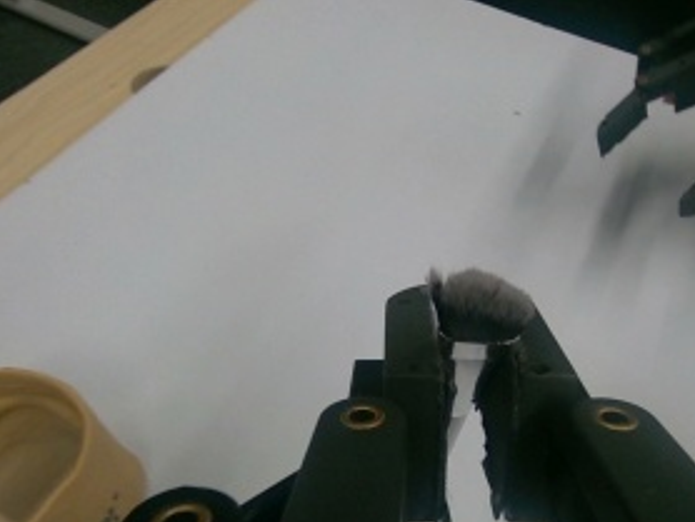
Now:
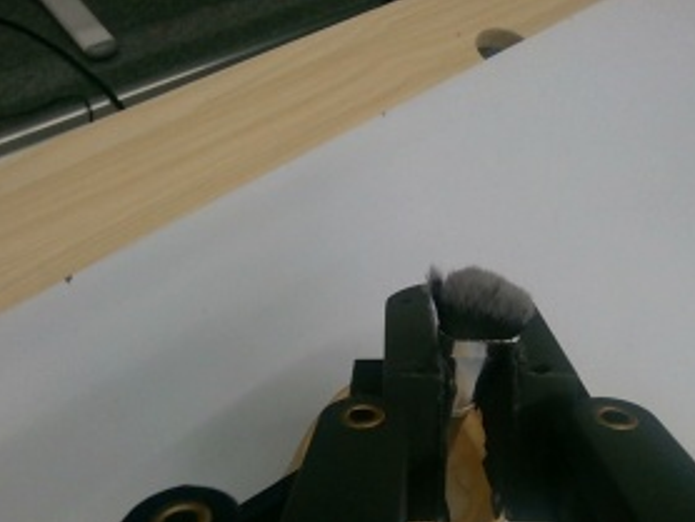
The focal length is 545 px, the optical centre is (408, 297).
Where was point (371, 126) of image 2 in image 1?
[17, 194]
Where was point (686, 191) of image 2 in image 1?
[343, 145]
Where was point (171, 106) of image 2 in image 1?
out of view
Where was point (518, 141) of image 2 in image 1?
[172, 158]
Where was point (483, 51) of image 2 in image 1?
[135, 88]
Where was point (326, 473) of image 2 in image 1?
on the gripper
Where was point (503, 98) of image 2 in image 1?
[152, 126]
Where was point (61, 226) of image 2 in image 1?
out of view
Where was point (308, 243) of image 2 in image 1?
out of view
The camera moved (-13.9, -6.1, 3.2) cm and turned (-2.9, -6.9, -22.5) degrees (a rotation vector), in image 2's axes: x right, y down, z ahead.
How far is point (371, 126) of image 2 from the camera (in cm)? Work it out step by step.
In image 1: (17, 194)
Lens distortion: small
With the camera's turn undone = (17, 194) rotated by (2.9, 6.9, 22.5) degrees = (171, 51)
Disparity in x = 171 − 371 = -200 px
Pixels from centre = 171 − 408 = -237 px
Depth = (focal length × move right − pixels from centre × move ahead) ÷ disparity = (545 × (-13.9) − (-237) × 3.2) ÷ (-200) = (-7575.5 − (-758.4)) ÷ (-200) = -6817.1 ÷ (-200) = 34.1 cm
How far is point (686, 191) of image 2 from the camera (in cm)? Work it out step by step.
In image 1: (343, 145)
Lens distortion: small
With the camera's turn undone = (343, 145) rotated by (2.9, 6.9, 22.5) degrees = (476, 115)
Disparity in x = 476 − 686 = -210 px
Pixels from centre = 476 − 408 = 68 px
Depth = (focal length × move right − pixels from centre × move ahead) ÷ disparity = (545 × (-13.9) − 68 × 3.2) ÷ (-210) = (-7575.5 − 217.6) ÷ (-210) = -7793.1 ÷ (-210) = 37.1 cm
